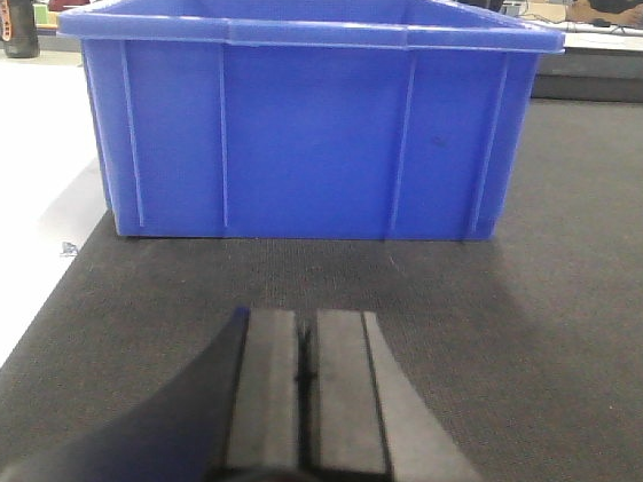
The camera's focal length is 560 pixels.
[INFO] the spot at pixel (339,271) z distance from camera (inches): 16.5
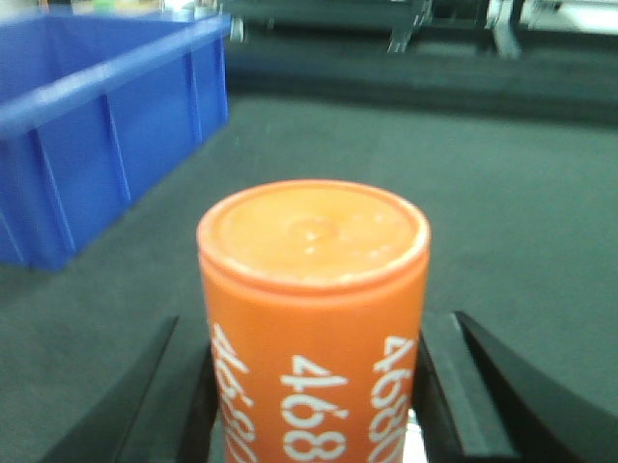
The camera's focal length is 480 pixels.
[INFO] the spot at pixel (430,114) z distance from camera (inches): 34.2
